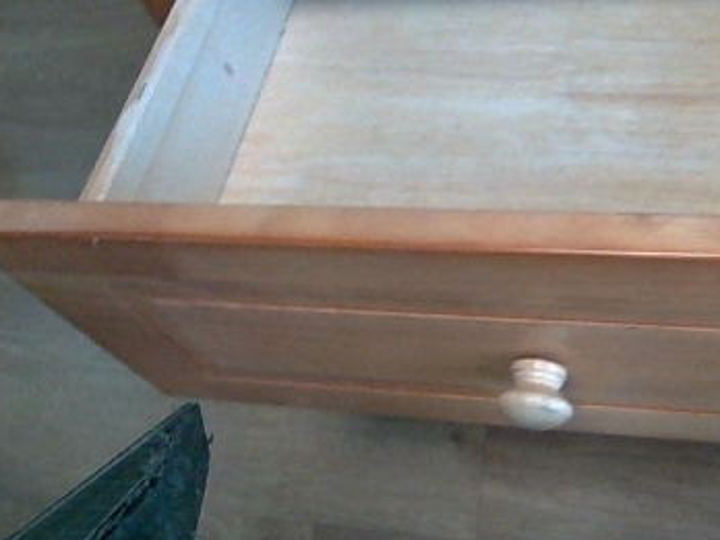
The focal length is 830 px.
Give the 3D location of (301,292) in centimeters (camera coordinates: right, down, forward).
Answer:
(-1.9, 0.7, 27.4)

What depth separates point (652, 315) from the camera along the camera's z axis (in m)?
0.23

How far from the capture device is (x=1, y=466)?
2.493 ft

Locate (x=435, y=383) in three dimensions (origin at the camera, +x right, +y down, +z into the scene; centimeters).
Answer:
(2.9, 4.3, 31.6)

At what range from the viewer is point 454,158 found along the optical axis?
1.264 feet

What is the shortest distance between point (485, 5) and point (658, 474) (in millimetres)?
358

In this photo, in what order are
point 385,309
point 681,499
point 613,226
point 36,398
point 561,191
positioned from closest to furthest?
point 613,226, point 385,309, point 561,191, point 681,499, point 36,398

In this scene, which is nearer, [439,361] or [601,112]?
[439,361]

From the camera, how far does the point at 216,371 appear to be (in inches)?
14.11

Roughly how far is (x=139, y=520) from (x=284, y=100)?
36.6 cm

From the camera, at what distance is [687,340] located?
24.1 cm

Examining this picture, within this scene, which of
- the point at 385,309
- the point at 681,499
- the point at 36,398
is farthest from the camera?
the point at 36,398

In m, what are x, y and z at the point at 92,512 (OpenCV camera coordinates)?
(-0.025, 0.023, 0.082)

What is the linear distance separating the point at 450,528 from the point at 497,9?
1.223 feet

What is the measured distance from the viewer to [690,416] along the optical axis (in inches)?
11.38

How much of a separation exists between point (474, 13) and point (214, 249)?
236 mm

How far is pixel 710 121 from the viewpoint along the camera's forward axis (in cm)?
35.1

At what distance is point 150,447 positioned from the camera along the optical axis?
0.09 metres

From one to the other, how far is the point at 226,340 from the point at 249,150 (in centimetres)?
12.9

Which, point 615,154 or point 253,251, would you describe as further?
point 615,154

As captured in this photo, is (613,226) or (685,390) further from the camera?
(685,390)

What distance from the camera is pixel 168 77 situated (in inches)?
14.26
